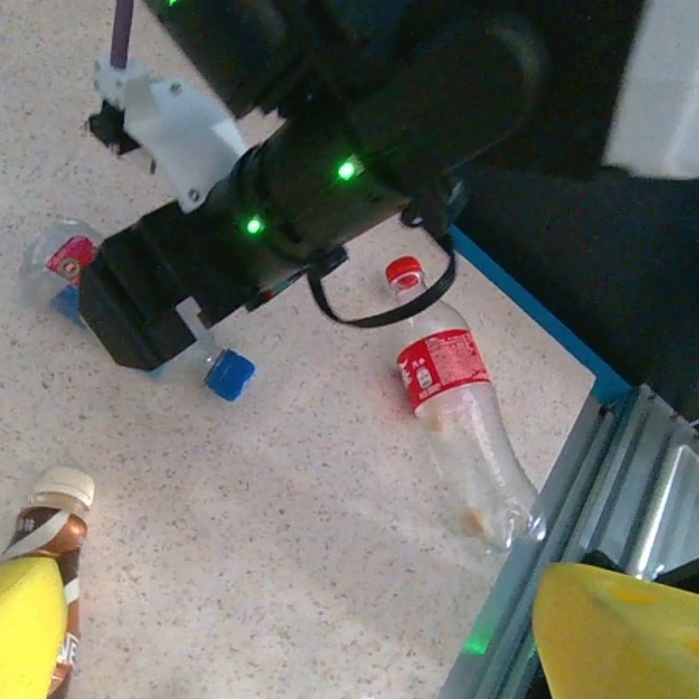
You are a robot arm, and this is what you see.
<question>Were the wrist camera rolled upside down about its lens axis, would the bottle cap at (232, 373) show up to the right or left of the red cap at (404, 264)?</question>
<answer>right</answer>
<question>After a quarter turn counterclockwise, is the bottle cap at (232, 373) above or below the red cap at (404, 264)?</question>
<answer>below</answer>
